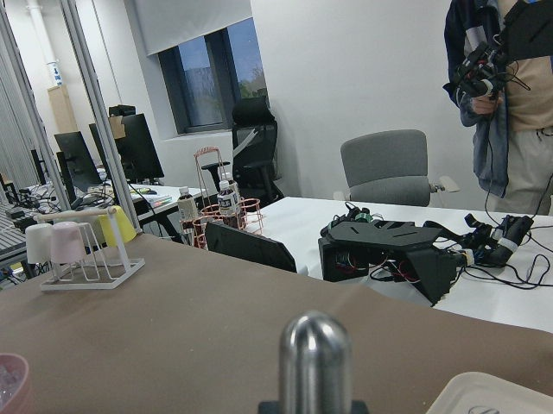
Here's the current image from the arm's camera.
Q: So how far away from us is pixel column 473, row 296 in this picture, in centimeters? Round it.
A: Estimated at 82 cm.
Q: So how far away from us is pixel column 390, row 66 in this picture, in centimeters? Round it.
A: Estimated at 249 cm.
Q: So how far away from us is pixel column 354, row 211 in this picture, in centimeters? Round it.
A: Estimated at 115 cm.
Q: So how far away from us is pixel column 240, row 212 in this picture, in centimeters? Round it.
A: Estimated at 134 cm.
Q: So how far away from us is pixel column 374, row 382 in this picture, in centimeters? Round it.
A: Estimated at 50 cm.
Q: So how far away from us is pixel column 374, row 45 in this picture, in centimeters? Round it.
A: Estimated at 251 cm.
